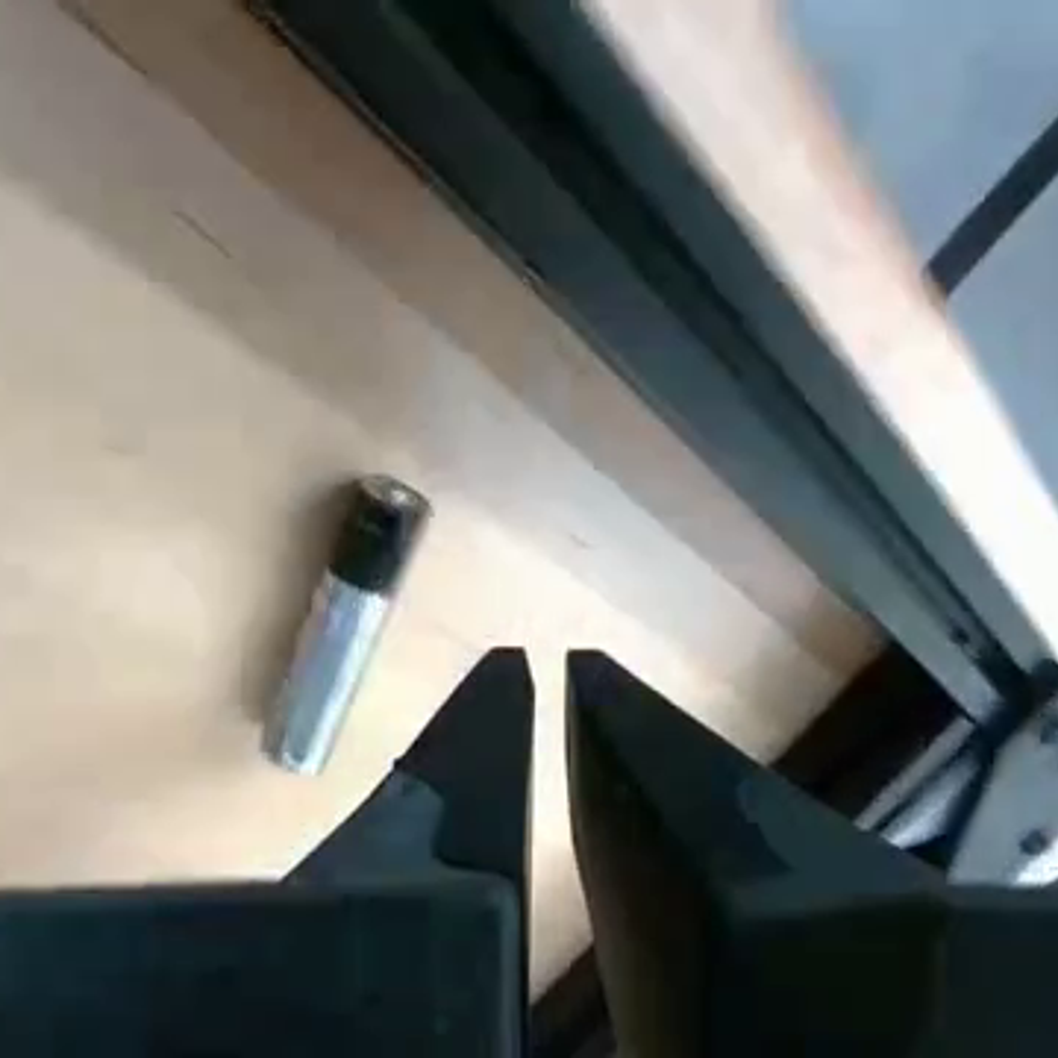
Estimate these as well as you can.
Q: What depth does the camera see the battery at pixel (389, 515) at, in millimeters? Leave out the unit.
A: 126
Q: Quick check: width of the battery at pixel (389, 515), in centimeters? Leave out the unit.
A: 1.0
